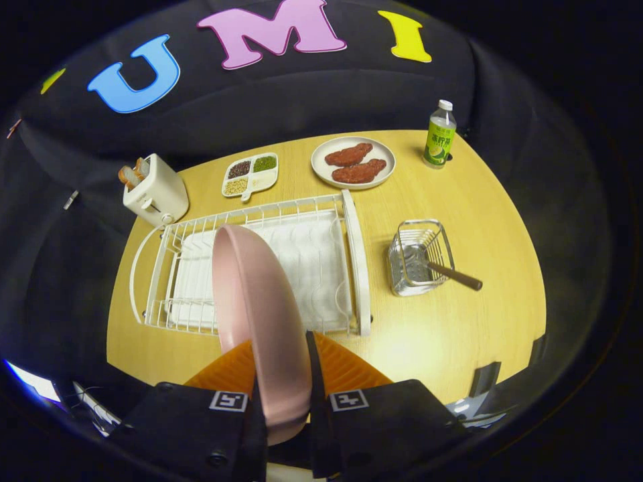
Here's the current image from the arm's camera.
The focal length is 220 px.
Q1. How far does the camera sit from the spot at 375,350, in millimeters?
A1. About 294 mm.

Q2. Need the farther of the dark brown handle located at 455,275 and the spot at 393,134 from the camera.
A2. Looks like the spot at 393,134.

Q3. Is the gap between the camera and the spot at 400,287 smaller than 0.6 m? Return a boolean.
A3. true

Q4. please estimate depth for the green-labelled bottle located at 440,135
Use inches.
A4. Roughly 14.8 in from the viewpoint.

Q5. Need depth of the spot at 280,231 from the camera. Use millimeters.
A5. It's about 424 mm away.

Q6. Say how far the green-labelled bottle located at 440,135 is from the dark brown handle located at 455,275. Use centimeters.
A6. It's about 35.8 cm.

